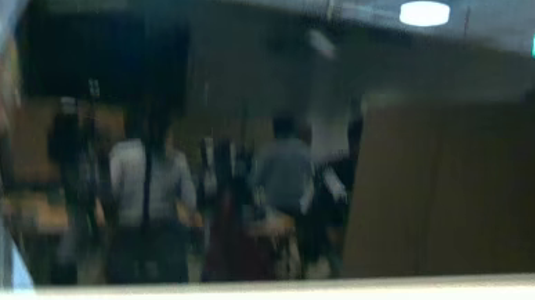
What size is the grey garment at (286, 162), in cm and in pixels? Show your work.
Real span ≈ 10.6 cm
Edges: (271, 205), (295, 138)
Apparent span = √((295 - 271)² + (205 - 138)²) = 71 px
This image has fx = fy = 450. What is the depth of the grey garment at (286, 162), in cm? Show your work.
Depth = focal length · real span / apparent span = 450 · 10.6 / 71 = 67.2 cm
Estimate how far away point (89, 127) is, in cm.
58.3
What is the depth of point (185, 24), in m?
0.590
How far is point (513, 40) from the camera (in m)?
0.762
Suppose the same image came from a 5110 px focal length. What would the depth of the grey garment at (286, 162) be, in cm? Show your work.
Depth = focal length · real span / apparent span = 5110 · 10.6 / 71 = 762.9 cm
